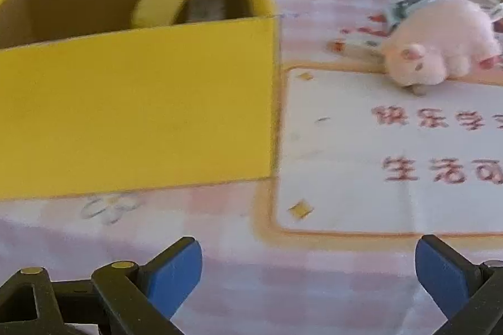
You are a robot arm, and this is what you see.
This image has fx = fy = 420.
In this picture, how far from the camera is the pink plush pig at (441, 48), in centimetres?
About 35.1 centimetres from the camera.
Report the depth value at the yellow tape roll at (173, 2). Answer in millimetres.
Its depth is about 324 millimetres.
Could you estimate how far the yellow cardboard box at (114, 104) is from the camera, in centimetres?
The yellow cardboard box at (114, 104) sits about 21.7 centimetres away.
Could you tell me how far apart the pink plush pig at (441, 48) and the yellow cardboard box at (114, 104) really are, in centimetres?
It comes to 27.1 centimetres.
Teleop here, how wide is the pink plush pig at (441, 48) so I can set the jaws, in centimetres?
Somewhere near 7.5 centimetres.
